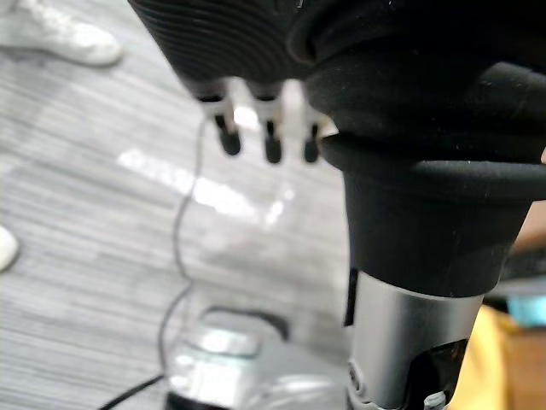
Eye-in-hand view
Relative to the camera, the spot at (x=281, y=75) sits at a depth of 8.1 cm.
In this image, the depth of the spot at (x=87, y=333) is roughly 43.3 cm.
Seen from the camera, the spot at (x=142, y=172) lies at a depth of 56.3 cm.
Of the spot at (x=361, y=277) and the spot at (x=41, y=80), the one with the larger depth is the spot at (x=41, y=80).
The estimated depth of the spot at (x=84, y=182) from the camera is 51.7 cm.
